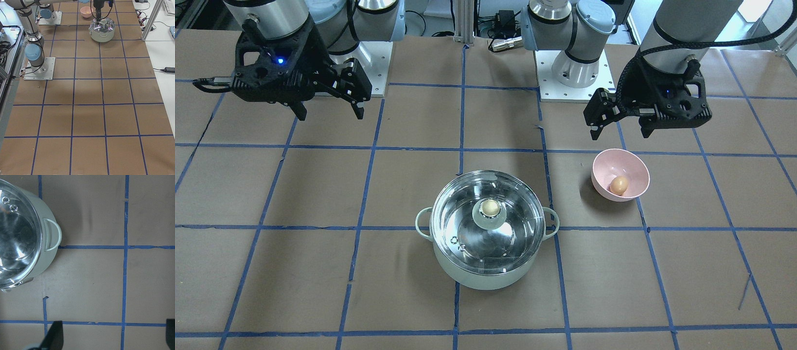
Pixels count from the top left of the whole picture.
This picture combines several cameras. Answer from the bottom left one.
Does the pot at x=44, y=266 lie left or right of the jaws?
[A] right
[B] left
[B]
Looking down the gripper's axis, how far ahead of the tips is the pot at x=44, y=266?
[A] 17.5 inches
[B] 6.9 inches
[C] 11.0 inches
[C]
